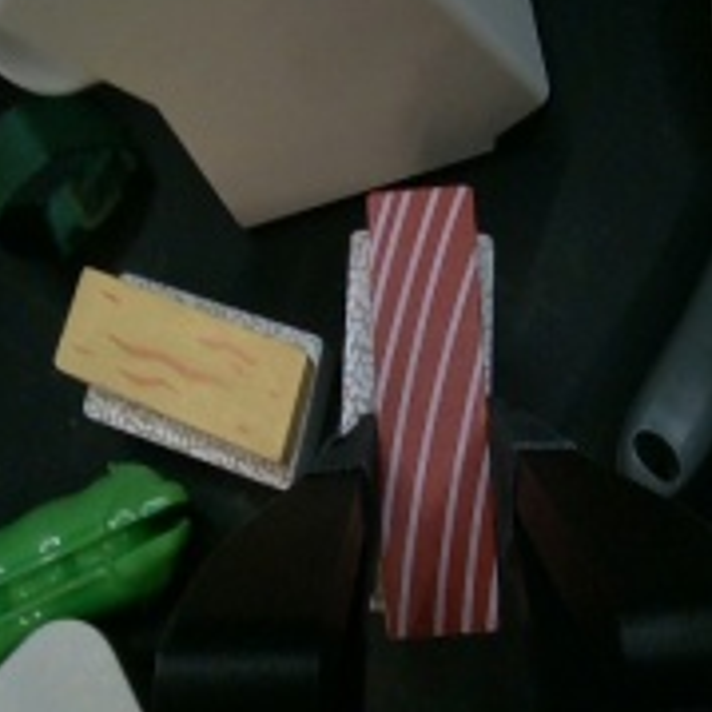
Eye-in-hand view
<question>Find a green pod and give the pixel.</question>
<answer>(x=33, y=566)</answer>
<question>How far does the surface at (x=81, y=702) sit from the surface at (x=109, y=435)? No need to be exact.</question>
<answer>67 mm.</answer>
<question>What's the range from the camera to the salmon seen at (x=423, y=407)? No need to be exact.</question>
<answer>130 mm.</answer>
<question>Point to a white block, then give the depth in mm.</question>
<answer>(x=252, y=17), 140 mm</answer>
